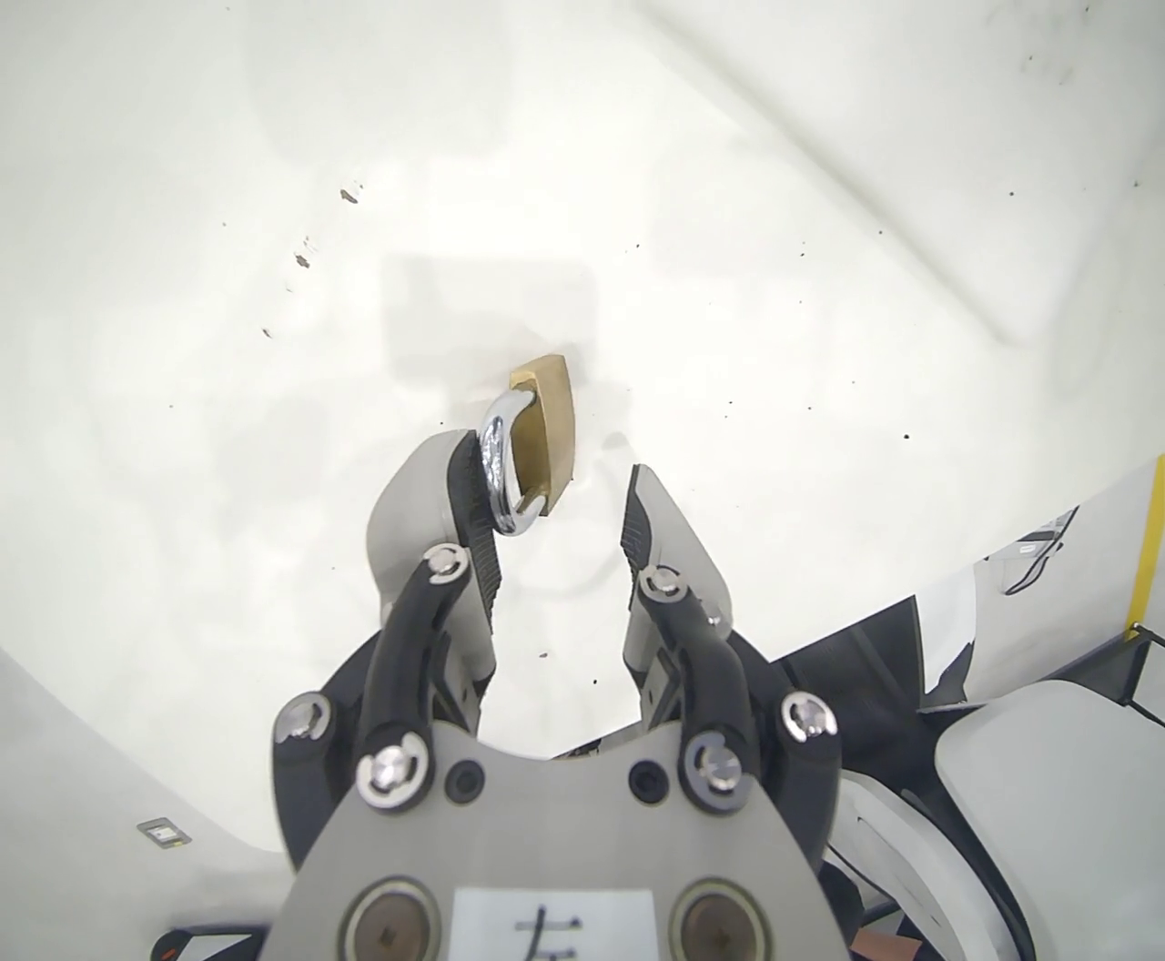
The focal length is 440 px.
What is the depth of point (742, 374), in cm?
16.3
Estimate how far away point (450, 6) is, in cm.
10.9
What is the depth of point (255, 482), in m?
0.157
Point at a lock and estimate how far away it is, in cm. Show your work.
Location: (528, 429)
Edge pixels: (520, 366), (536, 517)
Size in pixels = √((536 - 520)² + (517 - 366)²) = 152 px
True size ≈ 4.3 cm
Distance from the camera = focal length × true size / size in pixels = 440 × 4.3 / 152 = 12.4 cm
